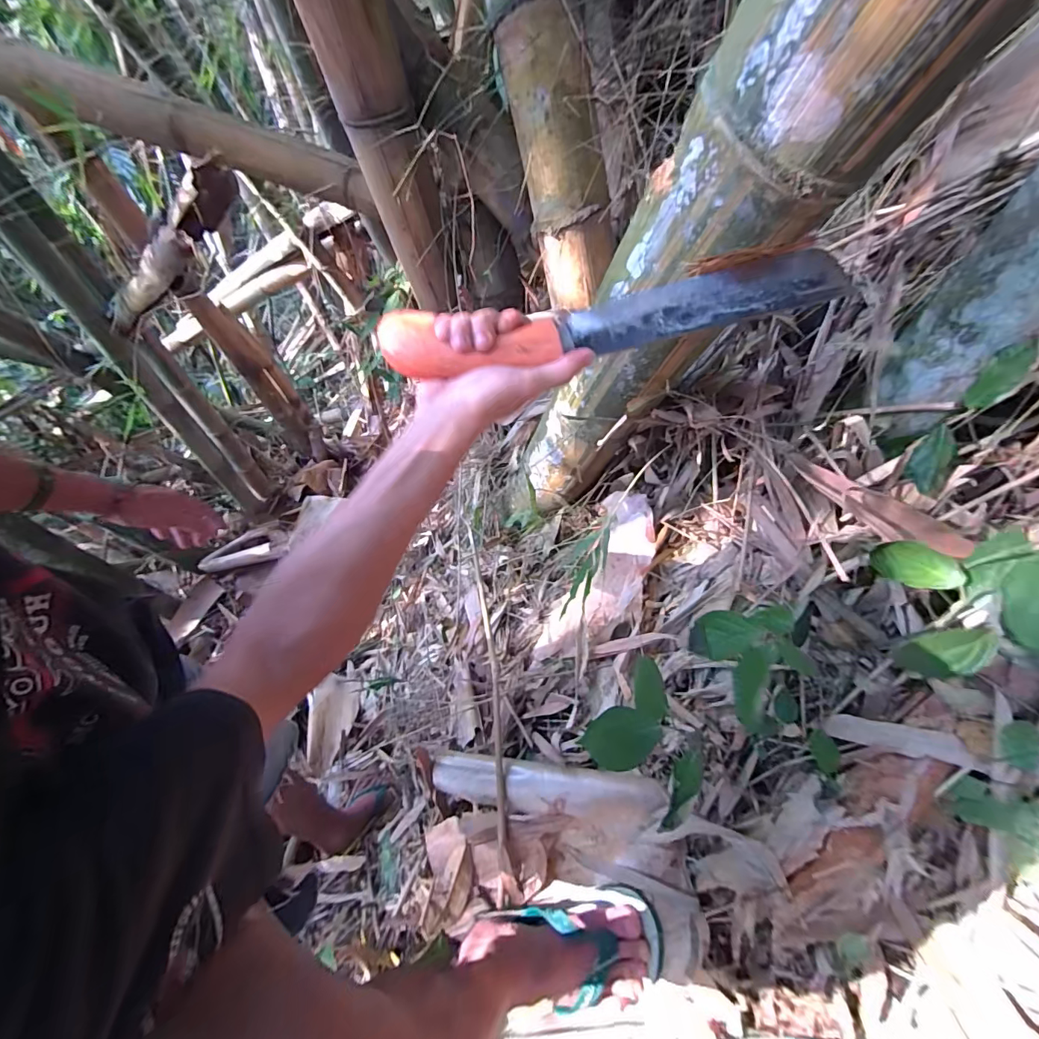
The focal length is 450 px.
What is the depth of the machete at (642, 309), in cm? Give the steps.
Endpoints: (379, 351), (849, 280)
Physical size ≈ 39.9 cm
Apparent size = √((849 - 379)² + (351 - 280)²) = 475 px
Distance = focal length × physical size / apparent size = 450 × 39.9 / 475 = 37.8 cm
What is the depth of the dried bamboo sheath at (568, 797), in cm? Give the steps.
Endpoints: (432, 785), (663, 812)
Physical size ≈ 34.9 cm
Apparent size = √((663 - 432)² + (812 - 785)²) = 233 px
Distance = focal length × physical size / apparent size = 450 × 34.9 / 233 = 67.4 cm
